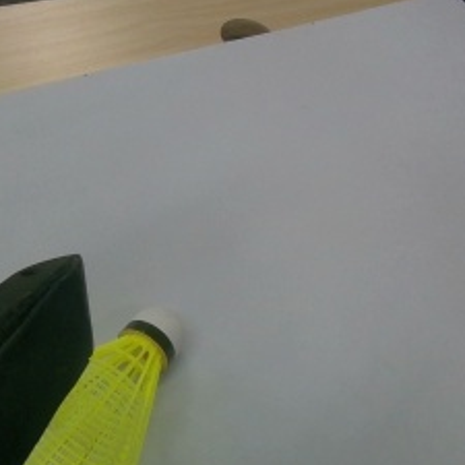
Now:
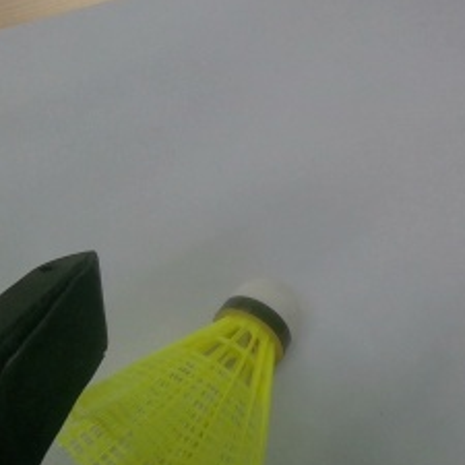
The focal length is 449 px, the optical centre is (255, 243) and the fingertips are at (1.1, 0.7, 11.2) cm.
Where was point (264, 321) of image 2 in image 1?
[154, 340]
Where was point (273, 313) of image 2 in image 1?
[162, 333]
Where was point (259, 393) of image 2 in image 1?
[145, 392]
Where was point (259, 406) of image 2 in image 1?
[145, 406]
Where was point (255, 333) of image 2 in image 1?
[145, 348]
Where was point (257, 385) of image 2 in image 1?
[144, 385]
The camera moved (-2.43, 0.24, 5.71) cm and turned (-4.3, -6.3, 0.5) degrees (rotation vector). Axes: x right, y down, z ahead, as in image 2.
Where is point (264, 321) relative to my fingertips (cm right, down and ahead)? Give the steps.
Same point in image 1: (154, 340)
Lens distortion: small
Without the rotation = (154, 340) rotated by (4.3, 6.3, -0.5) degrees = (206, 304)
Disparity in x = 206 - 264 = -58 px
Pixels from centre = 206 - 255 = -49 px
Depth = (focal length × move right - pixels from centre × move ahead) / disparity = (449 × (-2.43) - (-49) × 5.71) / (-58) = (-1091.07 - (-279.79)) / (-58) = -811.28 / (-58) = 14.0 cm
Right of the camera = (x - centre x) × depth / focal length = (264 - 255) × 14.0 / 449 = 0.3 cm
Down from the camera = (y - centre y) × depth / focal length = (321 - 243) × 14.0 / 449 = 2.4 cm
From the fingertips = (right, down, depth) - fingertips = (0.3, 2.4, 14.0) - (1.1, 0.7, 11.2) = (-0.8, 1.7, 2.8) cm
Between the fingers? no
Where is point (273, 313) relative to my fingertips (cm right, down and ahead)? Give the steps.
Same point in image 1: (162, 333)
Lens distortion: small
Without the rotation = (162, 333) rotated by (4.3, 6.3, -0.5) degrees = (214, 298)
Disparity in x = 214 - 273 = -59 px
Pixels from centre = 214 - 255 = -41 px
Depth = (focal length × move right - pixels from centre × move ahead) / disparity = (449 × (-2.43) - (-41) × 5.71) / (-59) = (-1091.07 - (-234.11)) / (-59) = -856.96 / (-59) = 14.5 cm
Right of the camera = (x - centre x) × depth / focal length = (273 - 255) × 14.5 / 449 = 0.6 cm
Down from the camera = (y - centre y) × depth / focal length = (313 - 243) × 14.5 / 449 = 2.3 cm
From the fingertips = (right, down, depth) - fingertips = (0.6, 2.3, 14.5) - (1.1, 0.7, 11.2) = (-0.5, 1.6, 3.3) cm
Between the fingers? no
